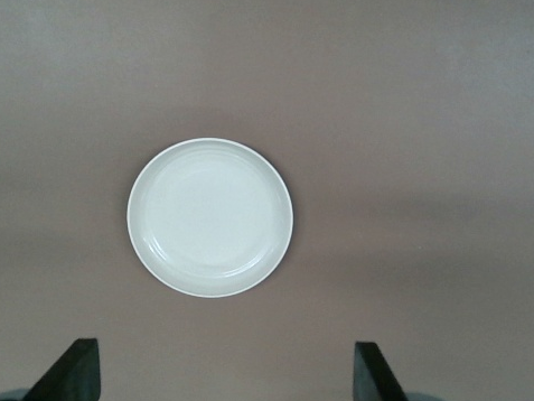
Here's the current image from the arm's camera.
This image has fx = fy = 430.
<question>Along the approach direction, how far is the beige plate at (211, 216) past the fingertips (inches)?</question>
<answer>14.9 in</answer>
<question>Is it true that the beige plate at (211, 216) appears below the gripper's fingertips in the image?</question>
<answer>no</answer>
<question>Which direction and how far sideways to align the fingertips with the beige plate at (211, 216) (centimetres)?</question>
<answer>left 4.6 cm</answer>
